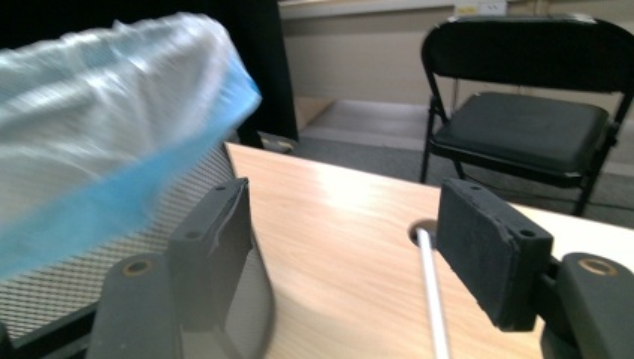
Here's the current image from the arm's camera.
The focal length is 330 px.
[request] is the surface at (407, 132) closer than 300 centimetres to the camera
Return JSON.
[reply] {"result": true}
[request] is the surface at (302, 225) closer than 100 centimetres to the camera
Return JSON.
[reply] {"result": true}
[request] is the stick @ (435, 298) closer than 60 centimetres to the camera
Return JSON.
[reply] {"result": true}
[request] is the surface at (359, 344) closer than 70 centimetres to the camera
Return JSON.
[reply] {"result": true}
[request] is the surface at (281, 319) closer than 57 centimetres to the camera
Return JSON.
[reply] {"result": true}
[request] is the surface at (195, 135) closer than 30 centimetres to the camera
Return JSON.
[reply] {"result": true}
